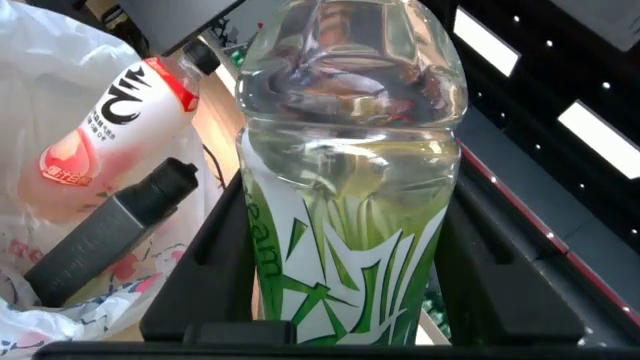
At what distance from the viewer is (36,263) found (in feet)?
0.808

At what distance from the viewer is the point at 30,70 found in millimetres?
242

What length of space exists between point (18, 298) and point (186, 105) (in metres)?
0.178

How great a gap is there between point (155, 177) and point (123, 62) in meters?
0.137

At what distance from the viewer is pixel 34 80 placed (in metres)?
0.249

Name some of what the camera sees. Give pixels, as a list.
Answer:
- bottle (349, 190)

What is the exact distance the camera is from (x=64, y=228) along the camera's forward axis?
29.1 cm

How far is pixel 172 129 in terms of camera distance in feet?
0.848

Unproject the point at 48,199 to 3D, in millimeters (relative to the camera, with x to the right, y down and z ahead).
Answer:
(-231, 14, 277)

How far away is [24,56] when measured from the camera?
0.234 m

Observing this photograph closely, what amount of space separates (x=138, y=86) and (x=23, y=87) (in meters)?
0.105

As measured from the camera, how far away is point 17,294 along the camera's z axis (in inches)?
8.94

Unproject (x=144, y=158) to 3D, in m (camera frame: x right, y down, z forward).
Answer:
(-0.147, -0.021, 0.275)

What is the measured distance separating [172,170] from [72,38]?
0.479 ft

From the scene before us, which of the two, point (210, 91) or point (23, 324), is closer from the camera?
point (23, 324)

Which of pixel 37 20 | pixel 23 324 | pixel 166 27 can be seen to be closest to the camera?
pixel 23 324

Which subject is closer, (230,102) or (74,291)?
(74,291)

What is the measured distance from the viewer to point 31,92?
253 millimetres
